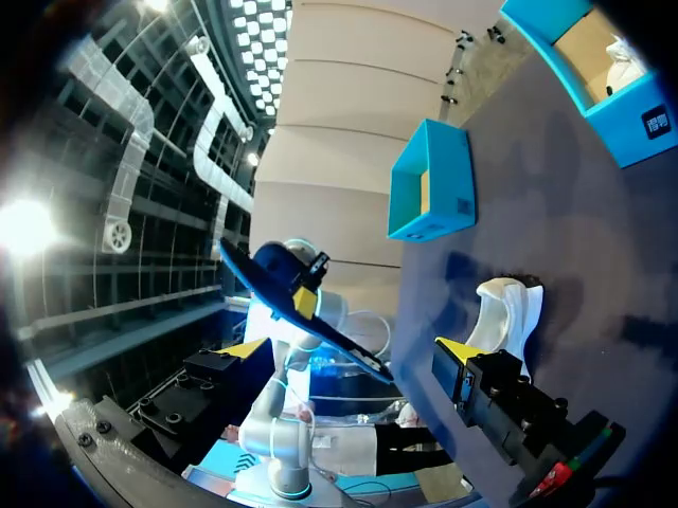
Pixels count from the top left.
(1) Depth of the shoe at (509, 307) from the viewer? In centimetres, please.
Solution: 27.6
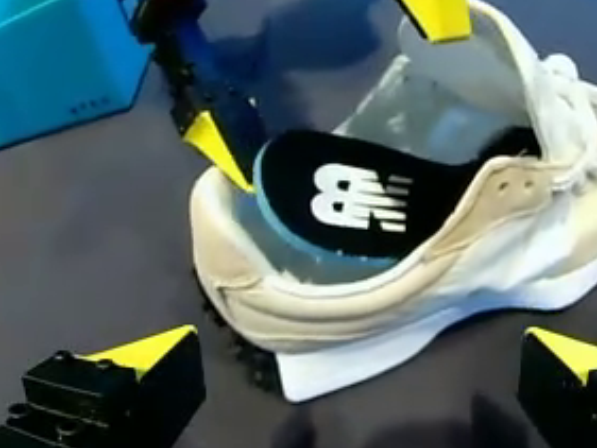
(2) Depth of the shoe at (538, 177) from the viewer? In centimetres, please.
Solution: 14.8
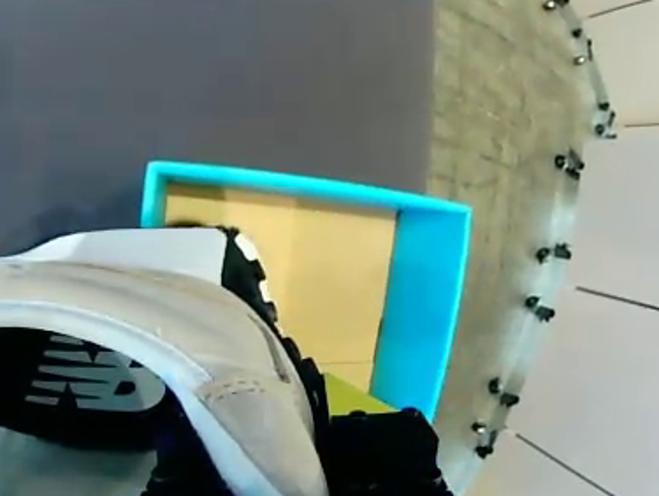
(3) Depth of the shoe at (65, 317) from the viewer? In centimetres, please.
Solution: 6.8
